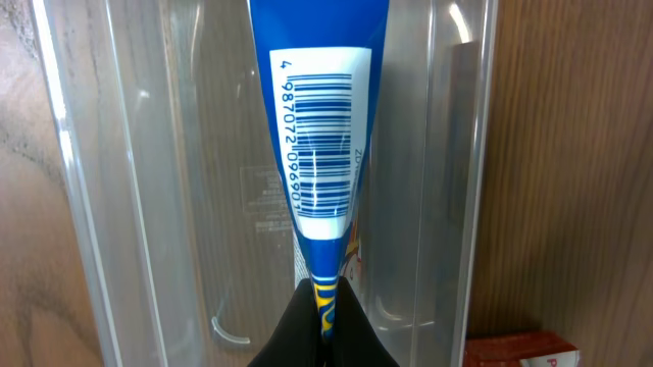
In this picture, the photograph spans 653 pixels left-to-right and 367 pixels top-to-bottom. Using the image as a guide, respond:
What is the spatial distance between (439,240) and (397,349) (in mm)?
94

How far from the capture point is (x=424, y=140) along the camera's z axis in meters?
0.220

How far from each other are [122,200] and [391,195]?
16.6 cm

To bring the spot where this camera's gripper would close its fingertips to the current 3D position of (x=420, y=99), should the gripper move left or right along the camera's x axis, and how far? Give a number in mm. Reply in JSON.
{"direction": "right", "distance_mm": 63}

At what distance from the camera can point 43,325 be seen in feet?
0.654

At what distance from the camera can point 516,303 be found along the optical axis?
273 mm

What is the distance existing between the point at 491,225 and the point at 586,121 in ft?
0.342

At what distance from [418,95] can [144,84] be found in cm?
16.2

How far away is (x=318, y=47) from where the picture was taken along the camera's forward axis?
0.064 m

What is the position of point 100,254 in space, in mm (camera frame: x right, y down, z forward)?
(-133, 43, 196)

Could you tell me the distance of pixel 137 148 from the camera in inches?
7.33

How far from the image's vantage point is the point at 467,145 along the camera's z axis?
0.747ft

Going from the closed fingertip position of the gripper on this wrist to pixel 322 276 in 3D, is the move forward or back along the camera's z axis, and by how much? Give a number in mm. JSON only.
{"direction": "back", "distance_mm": 21}

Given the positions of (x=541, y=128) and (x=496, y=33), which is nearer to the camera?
(x=496, y=33)

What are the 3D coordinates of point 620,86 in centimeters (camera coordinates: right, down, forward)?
(22.0, -7.1, 24.2)

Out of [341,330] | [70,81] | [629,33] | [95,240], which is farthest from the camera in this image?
[629,33]

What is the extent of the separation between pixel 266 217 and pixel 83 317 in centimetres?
12.9

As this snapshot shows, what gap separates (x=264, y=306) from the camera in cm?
22.6

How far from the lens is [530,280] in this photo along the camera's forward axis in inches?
10.63

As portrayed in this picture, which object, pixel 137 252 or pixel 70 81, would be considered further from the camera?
pixel 137 252

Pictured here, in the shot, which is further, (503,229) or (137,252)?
(503,229)

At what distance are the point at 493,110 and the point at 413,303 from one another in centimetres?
15.1

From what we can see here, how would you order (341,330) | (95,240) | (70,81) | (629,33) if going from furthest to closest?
1. (629,33)
2. (95,240)
3. (70,81)
4. (341,330)

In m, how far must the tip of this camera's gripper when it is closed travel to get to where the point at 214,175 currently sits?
0.128

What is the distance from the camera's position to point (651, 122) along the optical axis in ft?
0.840

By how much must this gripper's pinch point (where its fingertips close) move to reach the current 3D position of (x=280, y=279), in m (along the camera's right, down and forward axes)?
(-0.029, 0.031, 0.129)

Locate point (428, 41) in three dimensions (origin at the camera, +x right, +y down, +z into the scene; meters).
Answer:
(0.065, -0.088, 0.205)
